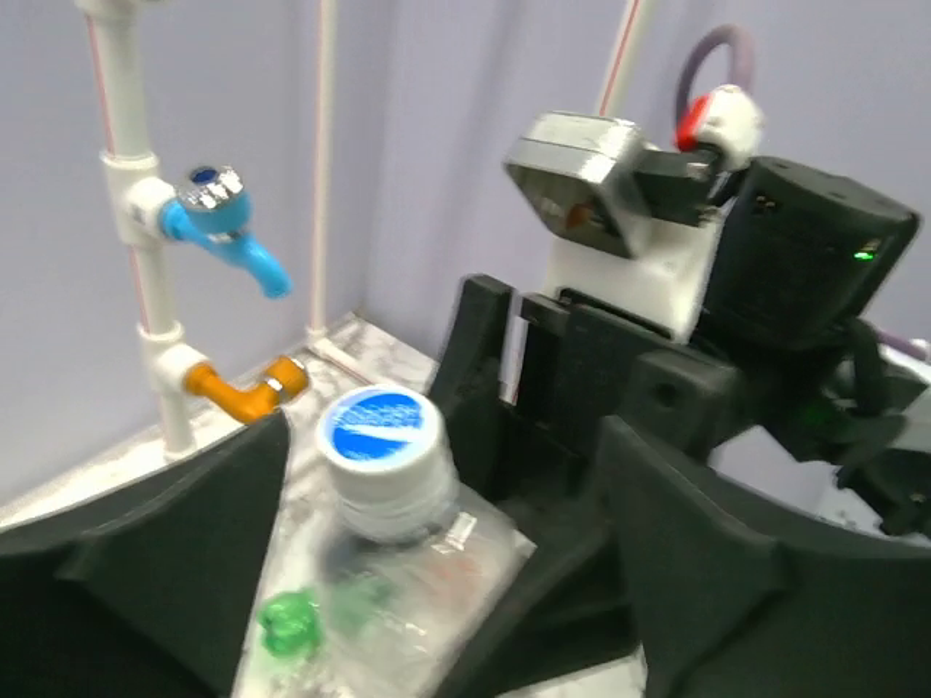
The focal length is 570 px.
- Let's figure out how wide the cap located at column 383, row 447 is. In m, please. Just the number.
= 0.03
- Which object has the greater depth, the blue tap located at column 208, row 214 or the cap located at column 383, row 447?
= blue tap
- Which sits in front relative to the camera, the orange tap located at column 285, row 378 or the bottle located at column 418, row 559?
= bottle
